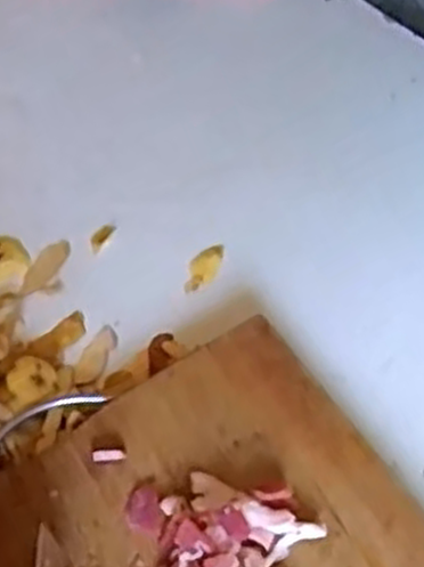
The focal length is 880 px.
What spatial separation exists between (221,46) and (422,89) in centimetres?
17.1

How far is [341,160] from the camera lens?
2.317ft

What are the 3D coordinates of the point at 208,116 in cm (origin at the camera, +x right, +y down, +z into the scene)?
(-0.4, -13.5, 71.6)

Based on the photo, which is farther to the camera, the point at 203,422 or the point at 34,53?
the point at 34,53

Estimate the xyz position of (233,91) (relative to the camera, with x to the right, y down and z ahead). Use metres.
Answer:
(0.017, -0.158, 0.732)

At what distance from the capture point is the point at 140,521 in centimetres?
51.6

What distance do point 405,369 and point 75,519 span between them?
0.243m

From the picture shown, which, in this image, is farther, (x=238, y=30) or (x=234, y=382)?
(x=238, y=30)

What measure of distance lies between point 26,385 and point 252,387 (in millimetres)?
146

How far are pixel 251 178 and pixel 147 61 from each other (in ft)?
0.476

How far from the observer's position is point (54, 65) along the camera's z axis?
28.24 inches

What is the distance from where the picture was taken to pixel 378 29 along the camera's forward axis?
2.594 ft

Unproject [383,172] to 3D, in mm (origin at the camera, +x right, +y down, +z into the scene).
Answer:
(131, -86, 700)

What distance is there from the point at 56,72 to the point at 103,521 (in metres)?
0.377

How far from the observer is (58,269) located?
2.055 feet

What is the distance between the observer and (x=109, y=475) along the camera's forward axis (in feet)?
1.737

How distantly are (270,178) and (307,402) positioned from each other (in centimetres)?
19.9

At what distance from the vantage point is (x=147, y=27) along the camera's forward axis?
2.480 ft

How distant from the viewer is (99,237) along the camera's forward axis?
64.7cm

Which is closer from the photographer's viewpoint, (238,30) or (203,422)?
(203,422)

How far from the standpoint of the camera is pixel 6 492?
20.53 inches
